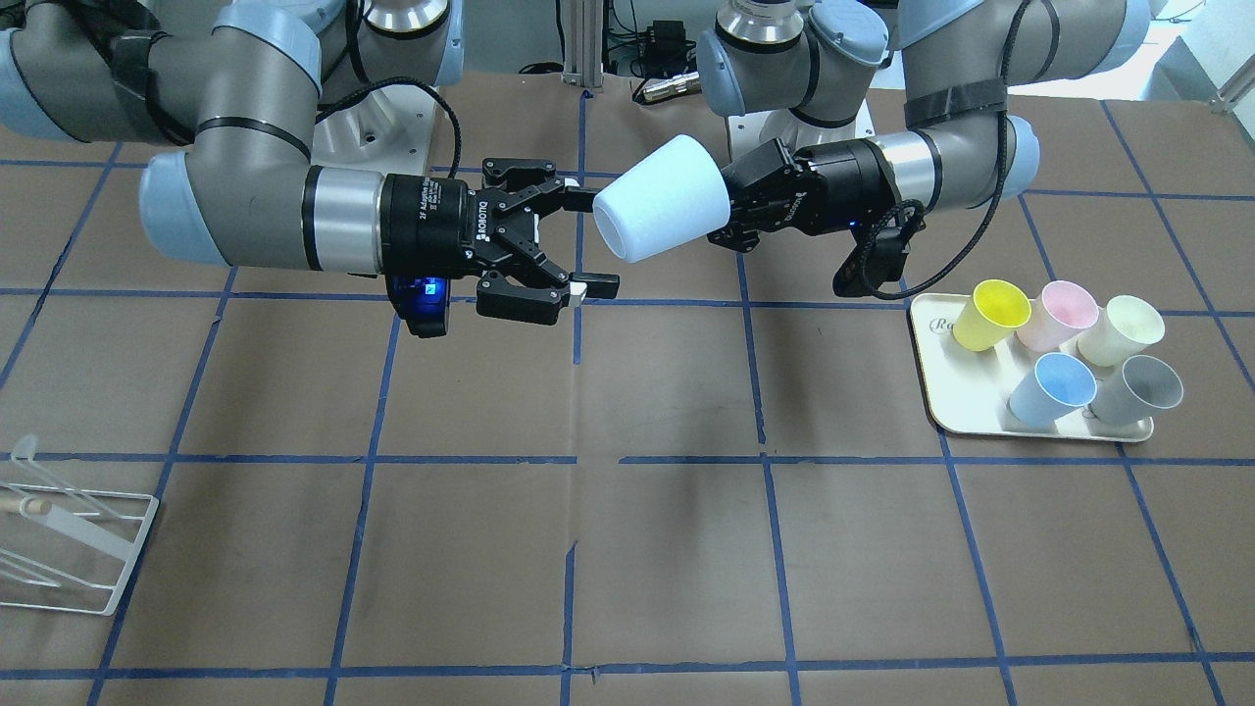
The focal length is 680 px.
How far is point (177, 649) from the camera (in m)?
0.721
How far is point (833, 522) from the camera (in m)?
0.830
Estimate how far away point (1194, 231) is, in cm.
109.1
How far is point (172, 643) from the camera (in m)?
0.722
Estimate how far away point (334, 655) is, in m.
0.730
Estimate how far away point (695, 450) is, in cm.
86.4
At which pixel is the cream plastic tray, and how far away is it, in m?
(967, 392), 0.918 m
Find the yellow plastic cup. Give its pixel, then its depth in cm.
(988, 318), 90.1 cm
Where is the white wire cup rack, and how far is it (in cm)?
(64, 547), 76.9 cm
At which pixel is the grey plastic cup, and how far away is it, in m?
(1144, 386), 0.890 m
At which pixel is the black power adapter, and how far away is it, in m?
(666, 51), 2.222 m
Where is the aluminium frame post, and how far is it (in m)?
(582, 20), 1.094 m
